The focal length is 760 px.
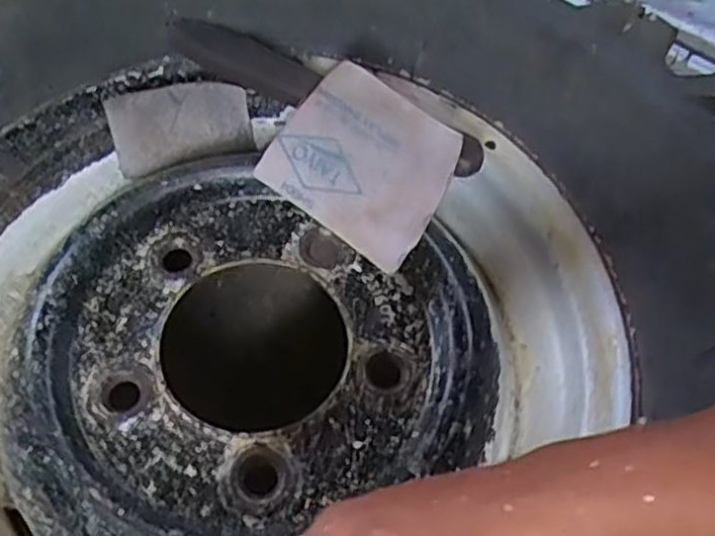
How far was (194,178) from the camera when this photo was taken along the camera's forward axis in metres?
0.51

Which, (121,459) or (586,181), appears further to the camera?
(586,181)

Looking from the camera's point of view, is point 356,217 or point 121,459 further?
point 356,217

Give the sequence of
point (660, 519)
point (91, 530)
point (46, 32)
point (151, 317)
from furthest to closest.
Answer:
point (46, 32) → point (151, 317) → point (91, 530) → point (660, 519)

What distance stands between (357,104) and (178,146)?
0.15 metres

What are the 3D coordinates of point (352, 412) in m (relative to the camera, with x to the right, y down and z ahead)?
(-0.003, 0.086, 0.452)

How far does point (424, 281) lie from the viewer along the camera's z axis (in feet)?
1.60

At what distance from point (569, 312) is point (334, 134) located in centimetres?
19.1

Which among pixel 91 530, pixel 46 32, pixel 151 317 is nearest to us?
pixel 91 530

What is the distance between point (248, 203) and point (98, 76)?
0.471 feet

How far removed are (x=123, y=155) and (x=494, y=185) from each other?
0.27 metres

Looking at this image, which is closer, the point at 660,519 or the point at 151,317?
the point at 660,519

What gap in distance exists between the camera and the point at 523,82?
1.684ft

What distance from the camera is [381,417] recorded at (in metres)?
0.45

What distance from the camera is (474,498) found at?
0.881 ft

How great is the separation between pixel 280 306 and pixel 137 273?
178 millimetres

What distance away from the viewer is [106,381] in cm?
45.5

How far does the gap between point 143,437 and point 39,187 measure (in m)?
0.20

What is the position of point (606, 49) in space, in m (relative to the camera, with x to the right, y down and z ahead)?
(0.175, -0.153, 0.538)

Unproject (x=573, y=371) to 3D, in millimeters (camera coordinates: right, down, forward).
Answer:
(132, 63, 468)

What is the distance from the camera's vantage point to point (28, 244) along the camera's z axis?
1.713 feet

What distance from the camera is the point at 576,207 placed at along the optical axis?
49.9 cm

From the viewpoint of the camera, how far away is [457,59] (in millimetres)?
548
